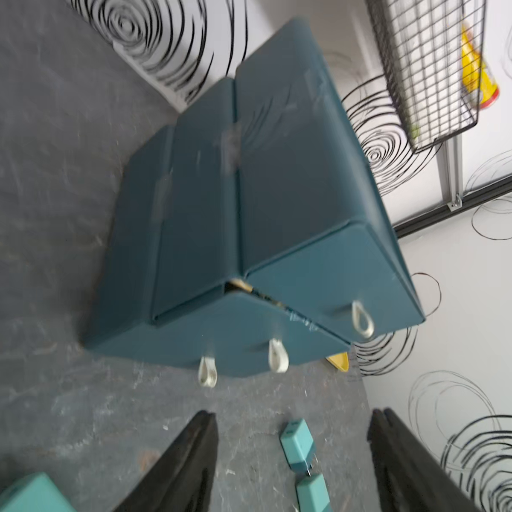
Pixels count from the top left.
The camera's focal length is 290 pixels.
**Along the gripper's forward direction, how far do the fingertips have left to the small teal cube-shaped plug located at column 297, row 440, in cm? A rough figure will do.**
17 centimeters

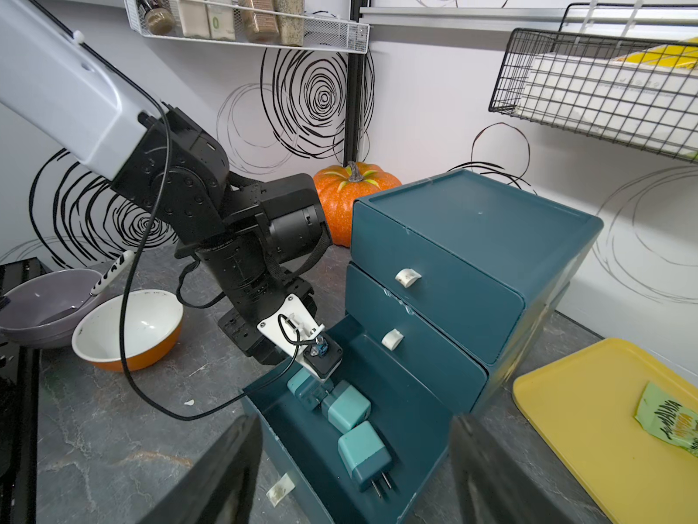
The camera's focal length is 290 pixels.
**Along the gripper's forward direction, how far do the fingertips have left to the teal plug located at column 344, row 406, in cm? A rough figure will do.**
17 centimeters

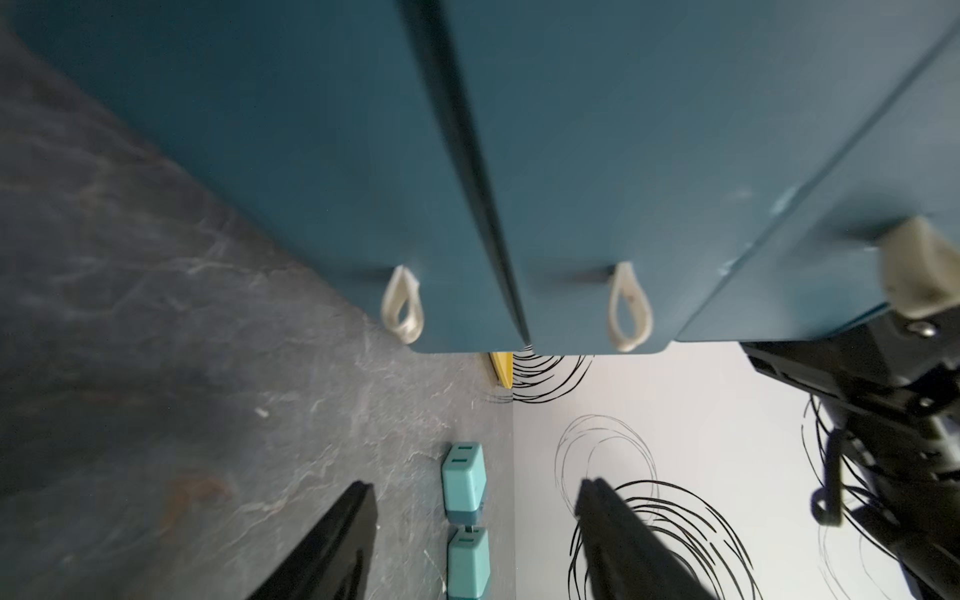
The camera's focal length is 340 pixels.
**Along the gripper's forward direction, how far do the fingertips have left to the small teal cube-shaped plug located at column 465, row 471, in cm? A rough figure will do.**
11 centimeters

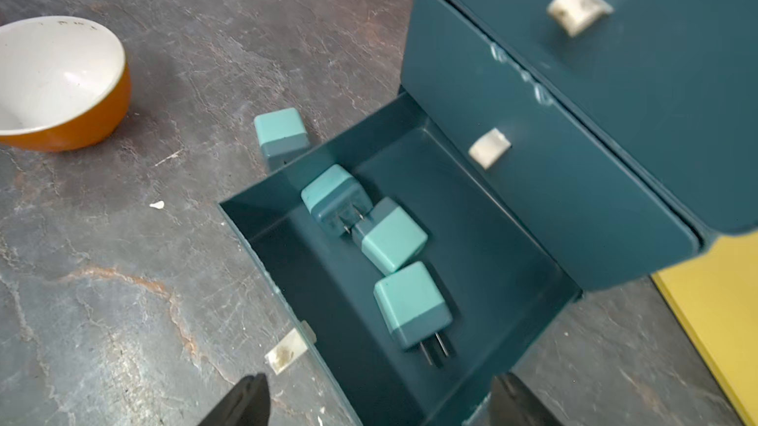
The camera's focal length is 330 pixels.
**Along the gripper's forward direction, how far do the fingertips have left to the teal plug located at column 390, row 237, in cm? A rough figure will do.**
15 centimeters

